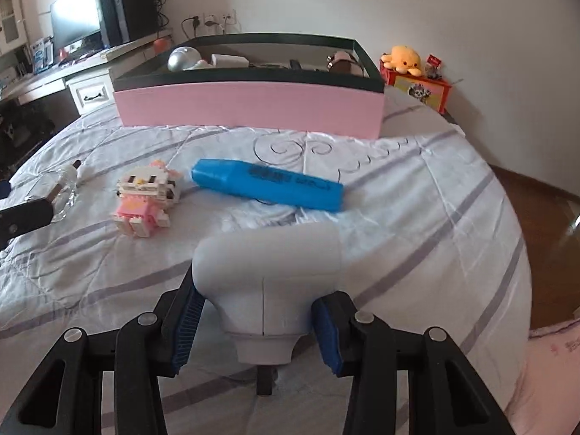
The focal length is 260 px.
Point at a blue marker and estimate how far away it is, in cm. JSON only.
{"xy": [236, 177], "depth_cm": 16.7}
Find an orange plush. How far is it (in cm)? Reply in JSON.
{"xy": [402, 59], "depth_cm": 86.1}
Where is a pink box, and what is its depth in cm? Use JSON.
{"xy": [271, 105], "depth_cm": 22.2}
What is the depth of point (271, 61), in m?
0.397
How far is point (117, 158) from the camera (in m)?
0.221
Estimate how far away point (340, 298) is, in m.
0.082
